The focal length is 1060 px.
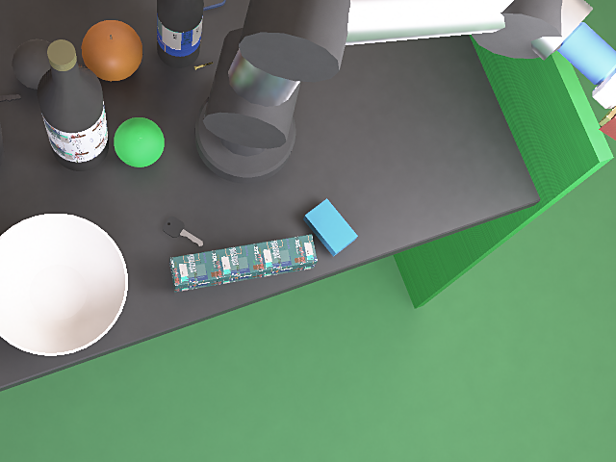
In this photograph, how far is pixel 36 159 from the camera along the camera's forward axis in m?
1.42

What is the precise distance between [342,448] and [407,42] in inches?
37.51

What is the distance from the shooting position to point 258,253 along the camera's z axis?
1.39 m

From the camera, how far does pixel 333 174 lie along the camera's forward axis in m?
1.47

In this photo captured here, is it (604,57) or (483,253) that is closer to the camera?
(604,57)

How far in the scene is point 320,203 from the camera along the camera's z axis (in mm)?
1438

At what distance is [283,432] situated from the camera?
7.064 ft

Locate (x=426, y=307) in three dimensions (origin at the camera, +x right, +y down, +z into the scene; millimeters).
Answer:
(255, 164, 2263)

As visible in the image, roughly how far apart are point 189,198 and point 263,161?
0.11 metres

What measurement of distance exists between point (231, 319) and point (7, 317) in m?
0.89

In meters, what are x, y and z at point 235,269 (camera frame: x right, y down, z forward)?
(-0.095, 0.050, 1.375)

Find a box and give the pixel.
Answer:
[243, 263]

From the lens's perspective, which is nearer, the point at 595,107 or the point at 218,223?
the point at 218,223

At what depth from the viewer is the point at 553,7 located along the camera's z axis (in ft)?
3.86

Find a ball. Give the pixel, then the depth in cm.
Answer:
[139,141], 137.8 cm

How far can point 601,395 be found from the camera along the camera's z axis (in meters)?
2.27

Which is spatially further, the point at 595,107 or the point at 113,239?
the point at 595,107

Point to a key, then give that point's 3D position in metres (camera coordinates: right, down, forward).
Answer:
[179, 230], at (-0.173, -0.001, 1.419)

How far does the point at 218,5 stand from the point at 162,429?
0.96 m

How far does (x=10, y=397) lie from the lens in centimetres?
209.7

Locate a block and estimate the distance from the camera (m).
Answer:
(330, 227), 1.431 m
